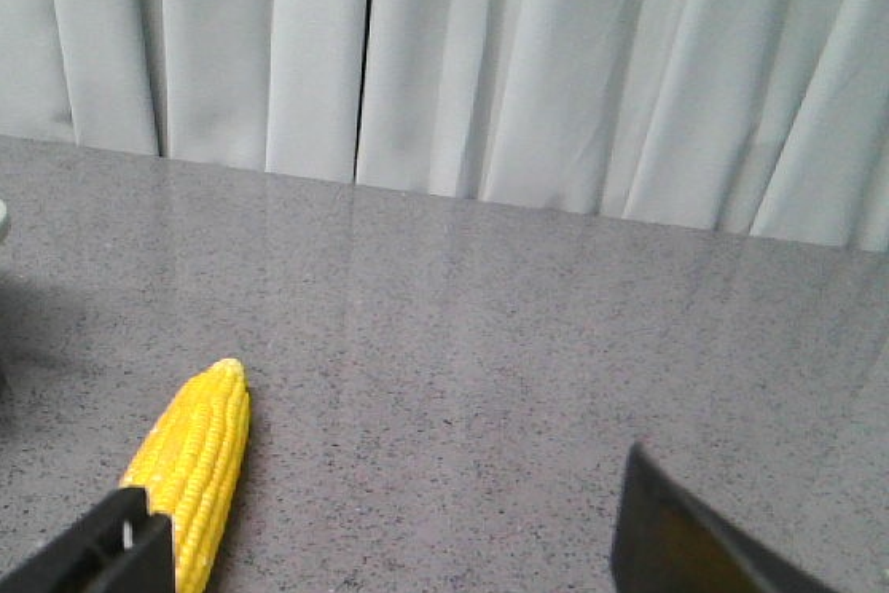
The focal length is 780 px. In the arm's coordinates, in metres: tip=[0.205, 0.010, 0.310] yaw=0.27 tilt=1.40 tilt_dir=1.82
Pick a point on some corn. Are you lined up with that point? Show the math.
Corn: at (185, 466)
Spot straight below the gripper: below the picture
Error right in the picture ≈ -0.080 m
Error up in the picture ≈ 0.188 m
Picture right, in the arm's axes = (cos(yaw), sin(yaw)) = (cos(0.27), sin(0.27)) = (0.964, 0.267)
Picture up, in the arm's axes = (-sin(yaw), cos(yaw)) = (-0.267, 0.964)
Move = error right * picture right + error up * picture up = -0.080 * (0.964, 0.267) + 0.188 * (-0.267, 0.964) = (-0.127, 0.160) m
Goal = tip + move = (0.205, 0.010) + (-0.127, 0.160) = (0.078, 0.170) m
Length of the move = sqrt((-0.127)^2 + 0.160^2) = 0.204 m
Lined up (within 0.02 m)? 0.204 >= 0.02, so no
